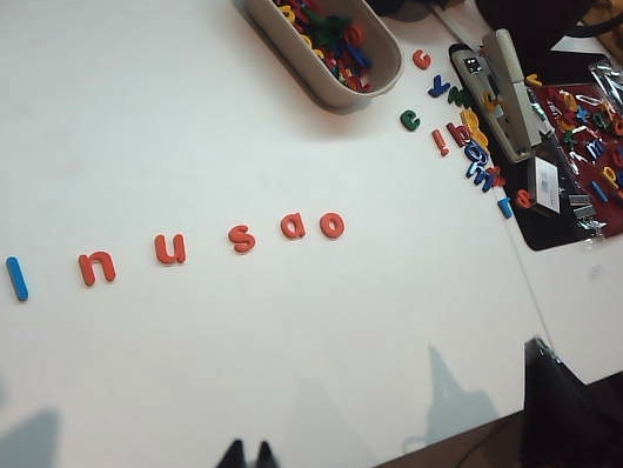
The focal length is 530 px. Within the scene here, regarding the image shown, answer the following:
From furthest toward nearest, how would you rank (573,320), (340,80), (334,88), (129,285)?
(573,320)
(340,80)
(334,88)
(129,285)

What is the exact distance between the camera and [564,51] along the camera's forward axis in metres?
0.837

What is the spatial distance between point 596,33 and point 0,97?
2.580 feet

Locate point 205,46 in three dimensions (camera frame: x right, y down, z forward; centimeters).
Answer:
(-10.4, -18.2, 52.4)

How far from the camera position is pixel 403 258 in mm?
544

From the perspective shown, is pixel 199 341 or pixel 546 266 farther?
pixel 546 266

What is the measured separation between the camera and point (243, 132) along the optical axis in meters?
0.508

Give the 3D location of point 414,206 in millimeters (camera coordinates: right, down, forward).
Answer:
(110, -30, 576)

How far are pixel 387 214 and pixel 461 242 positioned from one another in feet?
0.319

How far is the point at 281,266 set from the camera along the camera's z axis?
475 mm

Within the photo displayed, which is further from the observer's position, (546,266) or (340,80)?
(546,266)

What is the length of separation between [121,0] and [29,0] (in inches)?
3.09

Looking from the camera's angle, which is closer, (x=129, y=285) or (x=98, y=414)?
(x=98, y=414)

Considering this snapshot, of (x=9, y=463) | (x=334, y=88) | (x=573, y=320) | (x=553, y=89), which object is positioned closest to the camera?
(x=9, y=463)

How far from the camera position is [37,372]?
1.174ft

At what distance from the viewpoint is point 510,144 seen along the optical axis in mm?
671

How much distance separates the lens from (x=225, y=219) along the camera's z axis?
1.529 ft

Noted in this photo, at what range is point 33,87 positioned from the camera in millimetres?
430

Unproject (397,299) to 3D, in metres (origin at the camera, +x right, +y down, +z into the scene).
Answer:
(0.084, 0.064, 0.521)

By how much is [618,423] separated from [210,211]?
0.344 metres

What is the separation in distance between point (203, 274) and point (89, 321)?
9.5cm

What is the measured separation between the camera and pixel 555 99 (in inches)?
29.88

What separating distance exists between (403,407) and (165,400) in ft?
0.701
